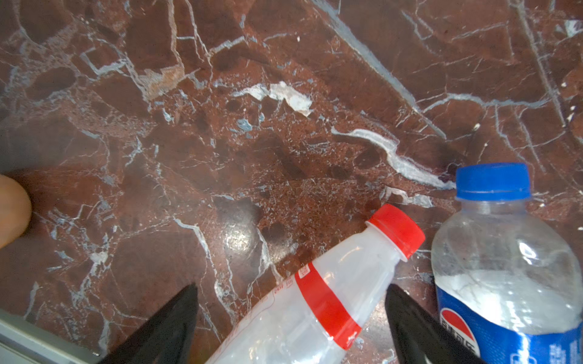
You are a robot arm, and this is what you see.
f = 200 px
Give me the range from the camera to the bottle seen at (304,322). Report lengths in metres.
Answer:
around 0.111 metres
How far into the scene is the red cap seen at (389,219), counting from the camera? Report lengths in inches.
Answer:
around 4.8 inches
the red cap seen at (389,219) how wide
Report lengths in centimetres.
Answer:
around 1.6 centimetres
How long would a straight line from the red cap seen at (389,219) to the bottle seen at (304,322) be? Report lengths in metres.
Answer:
around 0.073 metres
